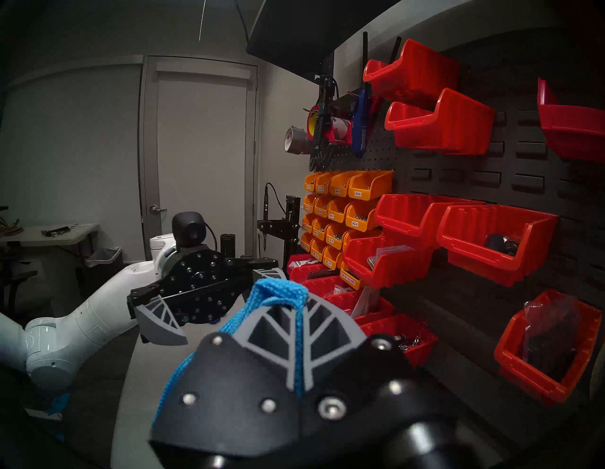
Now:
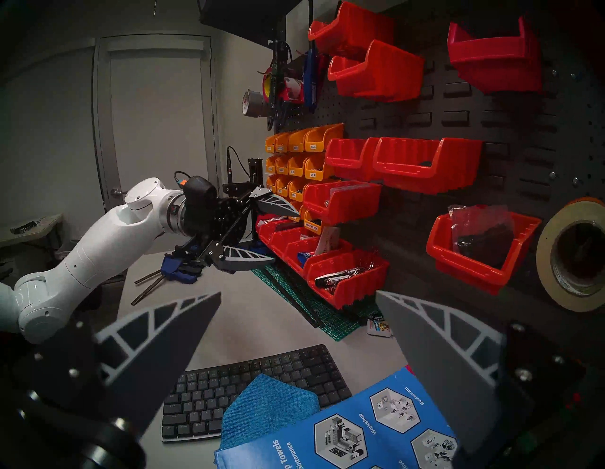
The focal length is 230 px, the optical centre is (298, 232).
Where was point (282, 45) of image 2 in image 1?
[329, 81]
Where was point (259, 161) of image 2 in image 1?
[297, 200]
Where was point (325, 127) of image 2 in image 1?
[372, 174]
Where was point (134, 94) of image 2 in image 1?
[180, 117]
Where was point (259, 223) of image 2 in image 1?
[291, 265]
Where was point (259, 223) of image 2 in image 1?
[291, 264]
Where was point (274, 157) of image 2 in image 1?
[312, 196]
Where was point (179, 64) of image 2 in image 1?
[225, 91]
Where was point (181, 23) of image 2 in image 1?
[228, 50]
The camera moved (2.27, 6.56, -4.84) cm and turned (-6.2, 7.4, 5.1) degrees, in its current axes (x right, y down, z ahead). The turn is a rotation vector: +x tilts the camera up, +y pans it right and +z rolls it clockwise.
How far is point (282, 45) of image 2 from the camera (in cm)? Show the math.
Match in image 1: (329, 81)
Lens distortion: too large to triangulate
Depth by eye: about 83.5 cm
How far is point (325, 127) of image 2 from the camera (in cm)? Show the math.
Match in image 1: (372, 174)
Lens distortion: small
With the camera's turn undone = (372, 174) rotated by (6.2, -7.4, -5.1) degrees = (336, 144)
Parallax in y = 144 - 127 = 17 px
Pixels from centre = 144 - 232 = -88 px
Depth = (focal length * move down - pixels from centre * move ahead) / parallax = (230 * 6.56 - (-88) * (-4.84)) / 17 = (1508.8 - 425.92) / 17 = 1082.88 / 17 = 63.7 cm
